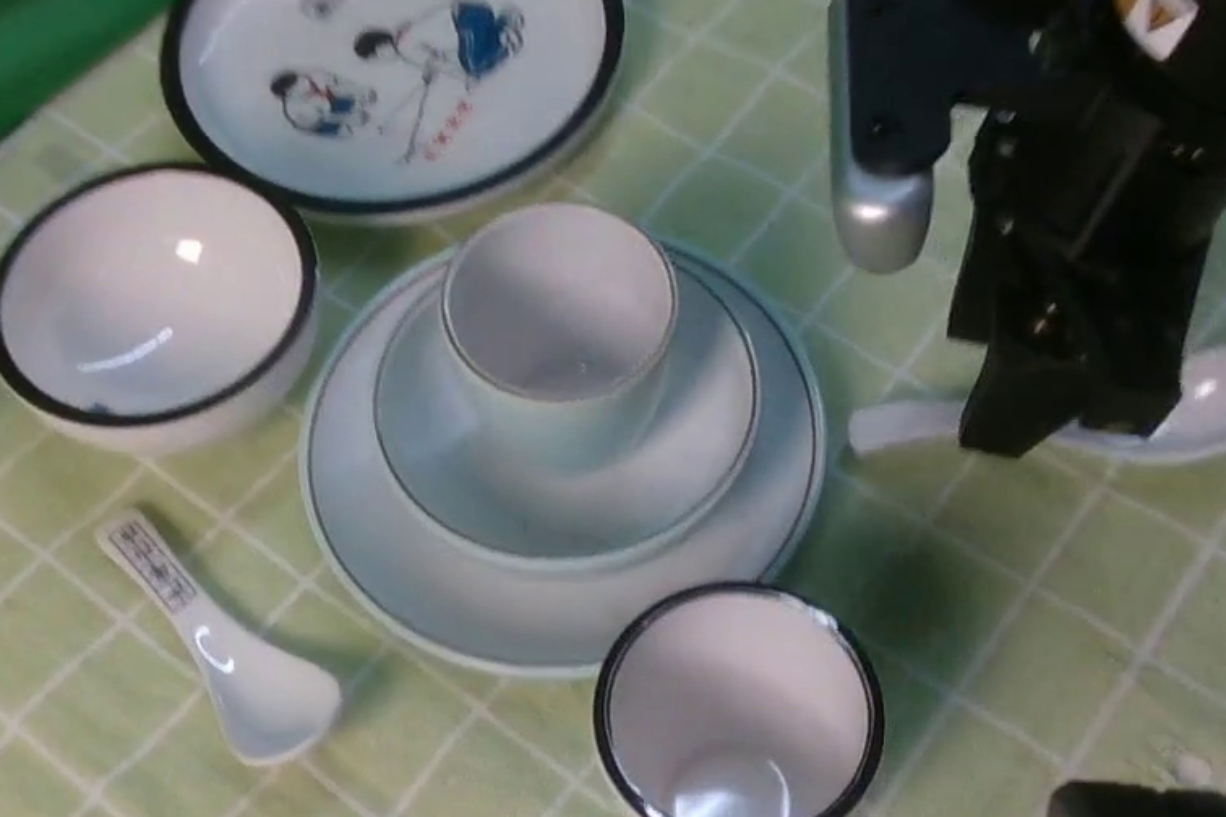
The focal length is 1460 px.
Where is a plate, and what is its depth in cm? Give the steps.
Pixel: (393, 34)
Edges: (161, 62), (618, 62)
Span in pixels = 618 − 161 = 457 px
Actual span ≈ 18.7 cm
Depth = focal length × actual span / span in pixels = 1460 × 18.7 / 457 = 59.7 cm
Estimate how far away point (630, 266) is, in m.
0.458
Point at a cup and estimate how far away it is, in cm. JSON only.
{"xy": [738, 710], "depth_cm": 44.1}
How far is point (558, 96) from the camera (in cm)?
60.0
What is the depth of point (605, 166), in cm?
59.1
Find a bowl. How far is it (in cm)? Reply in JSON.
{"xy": [154, 278], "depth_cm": 53.4}
